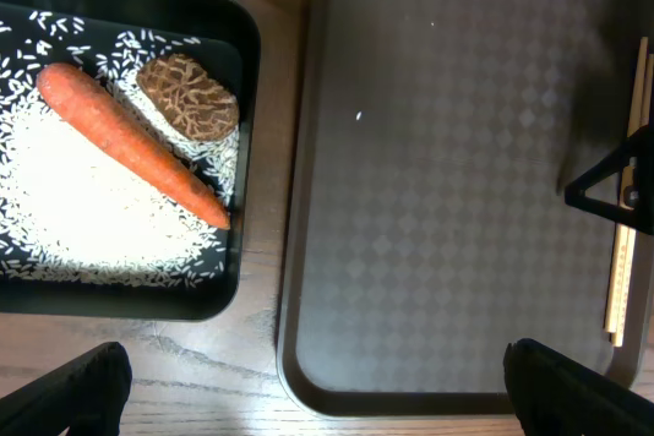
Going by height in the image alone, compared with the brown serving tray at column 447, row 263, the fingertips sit lower.
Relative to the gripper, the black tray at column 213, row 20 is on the left.
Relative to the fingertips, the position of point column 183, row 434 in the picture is lower.
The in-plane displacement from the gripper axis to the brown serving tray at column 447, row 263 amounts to 9.7 cm right and 8.9 cm down.
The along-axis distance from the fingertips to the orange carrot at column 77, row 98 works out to 15.8 cm.
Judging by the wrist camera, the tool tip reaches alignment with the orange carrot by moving up.
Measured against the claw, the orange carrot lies left.
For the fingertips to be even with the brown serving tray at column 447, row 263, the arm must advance 18.5 cm.
